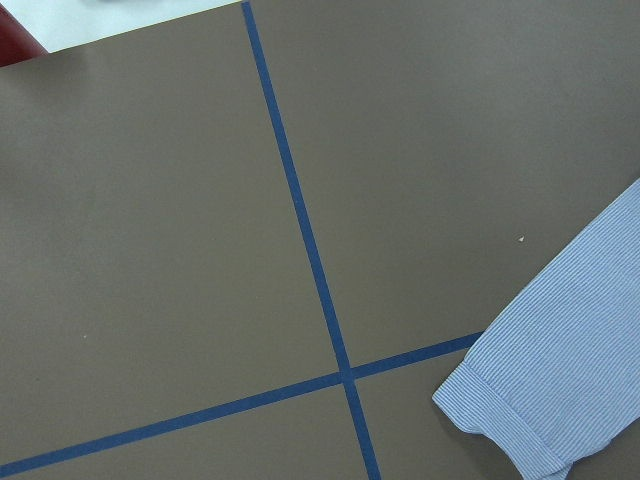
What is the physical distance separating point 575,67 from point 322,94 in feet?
0.83

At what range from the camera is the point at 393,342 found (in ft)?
1.33

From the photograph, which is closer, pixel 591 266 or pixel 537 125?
pixel 591 266

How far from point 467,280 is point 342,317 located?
0.12 meters

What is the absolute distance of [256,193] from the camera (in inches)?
17.50

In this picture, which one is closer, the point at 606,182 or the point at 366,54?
the point at 606,182

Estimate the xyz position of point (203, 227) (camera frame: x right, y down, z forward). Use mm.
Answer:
(-110, -14, 439)

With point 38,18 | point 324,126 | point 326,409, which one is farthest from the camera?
point 38,18

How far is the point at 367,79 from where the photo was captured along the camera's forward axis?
0.47 meters

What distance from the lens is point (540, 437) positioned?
0.38 m

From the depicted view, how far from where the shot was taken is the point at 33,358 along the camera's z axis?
0.42 meters

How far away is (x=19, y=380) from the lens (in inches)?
16.25

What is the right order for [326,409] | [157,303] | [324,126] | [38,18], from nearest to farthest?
[326,409]
[157,303]
[324,126]
[38,18]

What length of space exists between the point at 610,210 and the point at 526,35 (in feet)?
0.64

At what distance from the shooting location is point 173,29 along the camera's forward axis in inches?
19.42

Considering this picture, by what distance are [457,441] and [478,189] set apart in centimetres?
22.3

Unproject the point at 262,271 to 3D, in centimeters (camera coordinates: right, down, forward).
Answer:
(-5.3, 2.6, 42.6)

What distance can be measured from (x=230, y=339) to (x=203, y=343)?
0.080ft

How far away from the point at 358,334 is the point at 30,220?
1.091 feet

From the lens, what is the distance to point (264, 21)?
1.606 feet

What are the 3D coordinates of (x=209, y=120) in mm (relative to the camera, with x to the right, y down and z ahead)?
(-111, -122, 465)

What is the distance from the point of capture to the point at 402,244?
42.6 cm

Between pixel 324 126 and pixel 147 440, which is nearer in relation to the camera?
pixel 147 440
